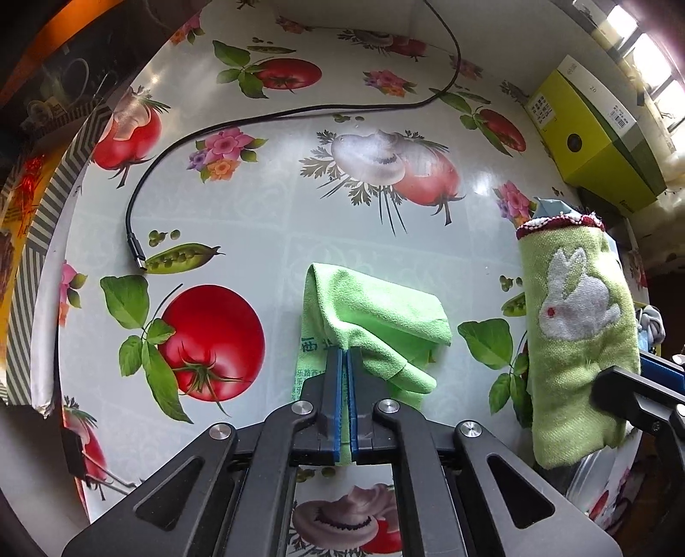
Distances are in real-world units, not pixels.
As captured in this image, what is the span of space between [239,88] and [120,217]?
0.156 metres

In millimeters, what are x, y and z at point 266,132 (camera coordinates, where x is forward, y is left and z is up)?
(172, 57, 119)

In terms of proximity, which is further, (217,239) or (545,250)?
(217,239)

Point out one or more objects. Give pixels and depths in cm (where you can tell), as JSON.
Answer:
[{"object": "black cable", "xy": [166, 153]}, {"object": "yellow-green box", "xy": [595, 133]}, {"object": "green cloth", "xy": [377, 313], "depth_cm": 12.9}]

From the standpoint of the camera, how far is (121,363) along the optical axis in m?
0.121

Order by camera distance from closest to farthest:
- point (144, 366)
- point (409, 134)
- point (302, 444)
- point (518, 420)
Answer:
point (302, 444) → point (144, 366) → point (518, 420) → point (409, 134)

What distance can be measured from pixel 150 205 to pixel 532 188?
34.1 cm

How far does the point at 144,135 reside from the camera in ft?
0.466

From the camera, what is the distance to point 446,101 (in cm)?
21.6

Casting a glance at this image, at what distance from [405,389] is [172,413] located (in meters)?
0.139

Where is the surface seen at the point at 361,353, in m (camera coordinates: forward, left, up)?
(0.114, -0.009, -0.029)

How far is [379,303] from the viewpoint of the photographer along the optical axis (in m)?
0.130

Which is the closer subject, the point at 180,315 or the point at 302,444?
the point at 302,444

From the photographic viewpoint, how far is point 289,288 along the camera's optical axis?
148 mm

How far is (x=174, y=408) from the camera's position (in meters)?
0.122

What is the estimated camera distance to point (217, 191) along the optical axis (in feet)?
0.510

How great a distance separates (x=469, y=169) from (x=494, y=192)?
0.030 metres

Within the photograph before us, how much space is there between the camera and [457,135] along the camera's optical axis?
7.94 inches
